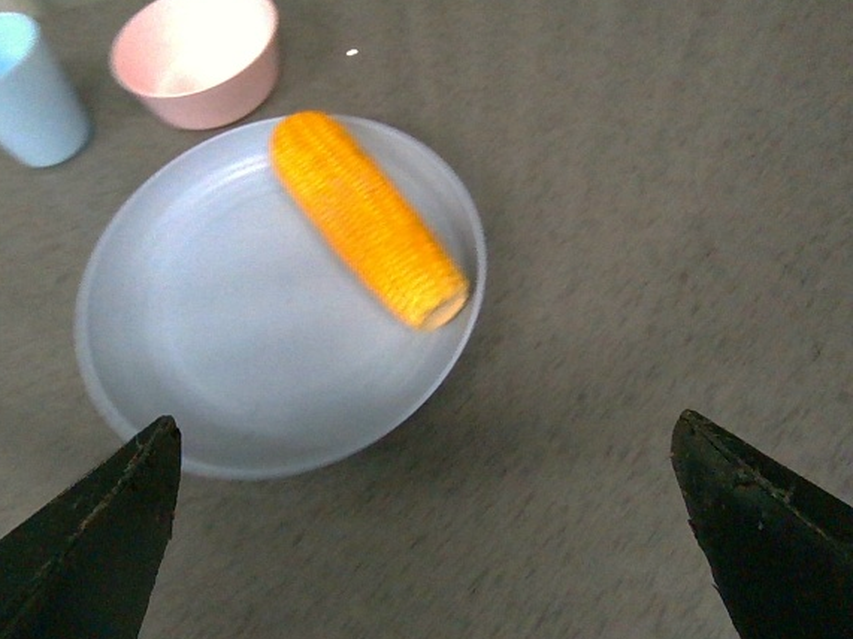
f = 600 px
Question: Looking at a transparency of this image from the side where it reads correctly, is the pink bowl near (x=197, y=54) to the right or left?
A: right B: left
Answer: B: left

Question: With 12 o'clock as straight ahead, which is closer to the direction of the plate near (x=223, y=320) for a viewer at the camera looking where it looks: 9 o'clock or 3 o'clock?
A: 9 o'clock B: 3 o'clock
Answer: A: 9 o'clock

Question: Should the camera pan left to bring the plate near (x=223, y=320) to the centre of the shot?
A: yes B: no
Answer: A: yes

